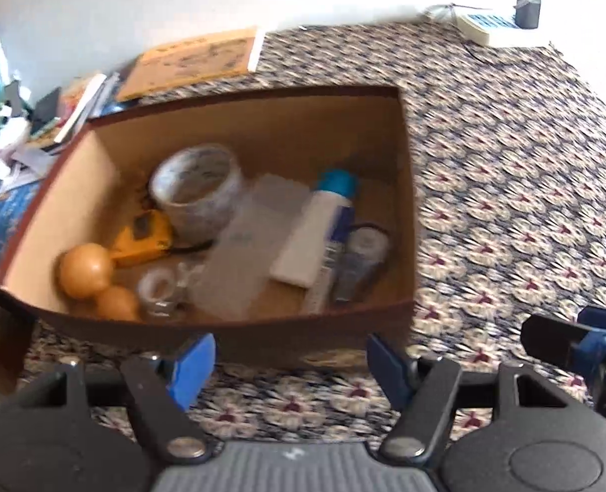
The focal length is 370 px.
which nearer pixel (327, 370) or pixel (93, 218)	Pixel (327, 370).
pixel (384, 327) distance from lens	7.1 inches.
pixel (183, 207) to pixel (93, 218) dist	5.1 inches.
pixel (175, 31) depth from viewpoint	24.2 inches.
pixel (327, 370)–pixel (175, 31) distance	26.8 inches.
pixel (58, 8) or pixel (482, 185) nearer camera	Pixel (482, 185).
